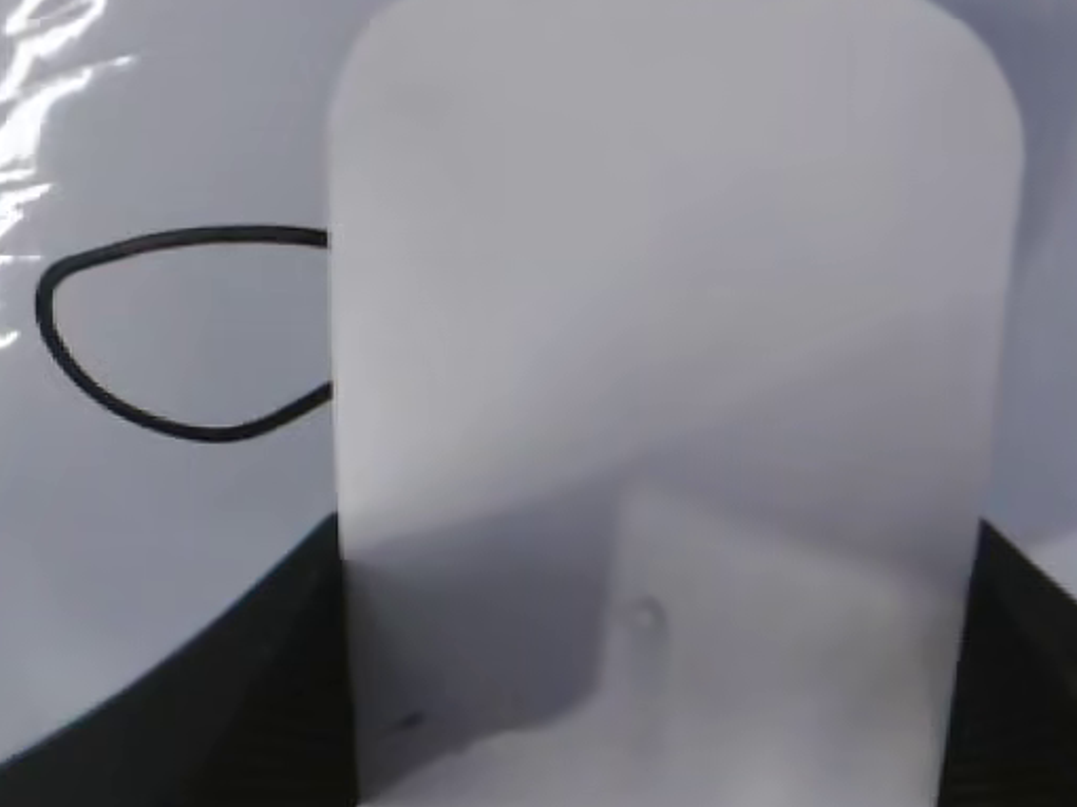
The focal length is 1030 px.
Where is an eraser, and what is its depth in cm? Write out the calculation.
Location: (670, 370)
Opposite edges: (334, 435), (989, 435)
Apparent span = 989 - 334 = 655 px
Real span ≈ 6.1 cm
Distance = focal length · real span / apparent span = 1030 · 6.1 / 655 = 9.6 cm
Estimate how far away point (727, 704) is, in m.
0.103
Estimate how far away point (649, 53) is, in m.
0.090
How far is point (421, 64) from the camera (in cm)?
9.0
